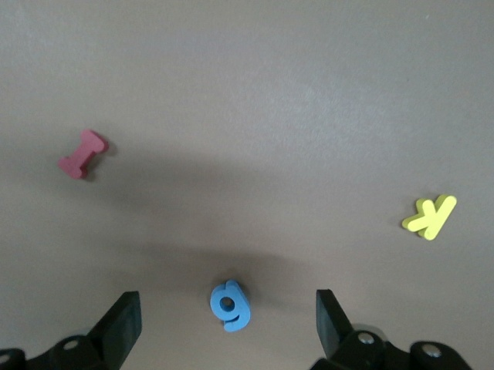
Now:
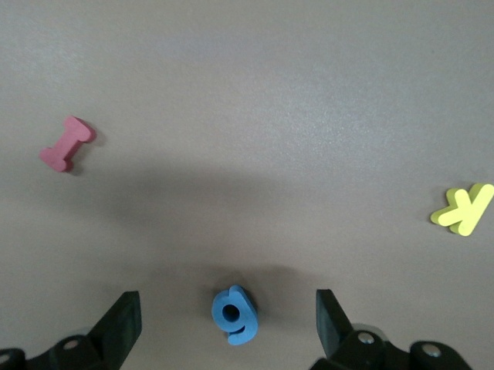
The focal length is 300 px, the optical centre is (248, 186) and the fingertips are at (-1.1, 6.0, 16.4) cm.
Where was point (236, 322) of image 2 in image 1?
[231, 312]
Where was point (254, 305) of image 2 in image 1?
[248, 296]
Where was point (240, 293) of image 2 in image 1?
[235, 286]
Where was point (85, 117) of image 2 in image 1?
[99, 130]
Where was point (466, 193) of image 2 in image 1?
[432, 203]
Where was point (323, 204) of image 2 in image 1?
[310, 202]
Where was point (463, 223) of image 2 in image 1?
[428, 229]
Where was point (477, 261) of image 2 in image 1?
[440, 261]
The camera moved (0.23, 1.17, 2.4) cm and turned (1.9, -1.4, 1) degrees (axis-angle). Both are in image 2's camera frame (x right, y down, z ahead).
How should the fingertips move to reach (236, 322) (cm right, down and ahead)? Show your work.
Same point in image 1: (231, 312)
Lens distortion: small
Without the rotation = (231, 312) rotated by (-1.9, 1.4, -1) degrees = (240, 324)
Shift in x = 240 − 236 = 4 px, too small to triangulate
Estimated depth ≈ 18.0 cm
Right of the camera = (x − centre x) × depth / focal length = (236 − 248) × 18.0 / 300 = -0.7 cm
Down from the camera = (y − centre y) × depth / focal length = (322 − 186) × 18.0 / 300 = 8.2 cm
Offset = (right, down, depth) − fingertips = (-0.7, 8.2, 18.0) − (-1.1, 6.0, 16.4) = (0.4, 2.2, 1.6) cm
Between the fingers? no
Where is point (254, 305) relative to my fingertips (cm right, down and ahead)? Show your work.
Same point in image 1: (248, 296)
Lens distortion: small
Without the rotation = (248, 296) rotated by (-1.9, 1.4, -1) degrees = (257, 307)
Shift in x = 257 − 254 = 3 px, too small to triangulate
Estimated depth ≈ 18.8 cm
Right of the camera = (x − centre x) × depth / focal length = (254 − 248) × 18.8 / 300 = 0.4 cm
Down from the camera = (y − centre y) × depth / focal length = (305 − 186) × 18.8 / 300 = 7.5 cm
Offset = (right, down, depth) − fingertips = (0.4, 7.5, 18.8) − (-1.1, 6.0, 16.4) = (1.5, 1.5, 2.4) cm
Between the fingers? no
